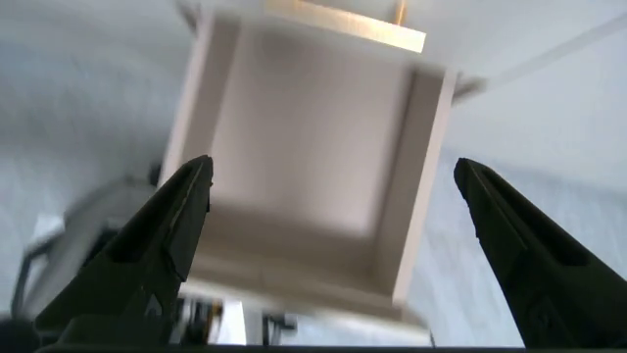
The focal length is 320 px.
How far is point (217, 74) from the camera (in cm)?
49.2
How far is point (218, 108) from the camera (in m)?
0.542
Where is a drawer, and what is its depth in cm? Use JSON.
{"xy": [314, 107], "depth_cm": 58.1}
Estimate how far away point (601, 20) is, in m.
0.269
